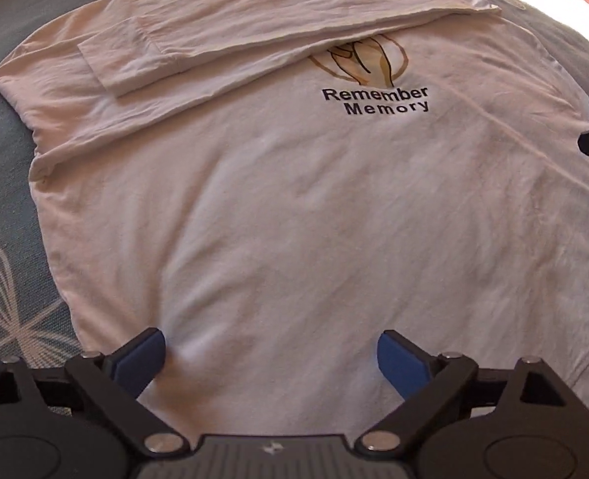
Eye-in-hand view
[INFO] the shirt @ x=301, y=220 depth value (centimetres): 18
[INFO] pixel x=55, y=71 z-depth (centimetres): 21
[INFO] pixel x=542, y=129 camera depth (centimetres): 23
[INFO] camera-to-pixel x=132, y=388 distance (centimetres): 11
[INFO] pixel x=174, y=223 range from camera (centimetres): 17
[INFO] distance camera to pixel x=529, y=79 (centimetres): 27
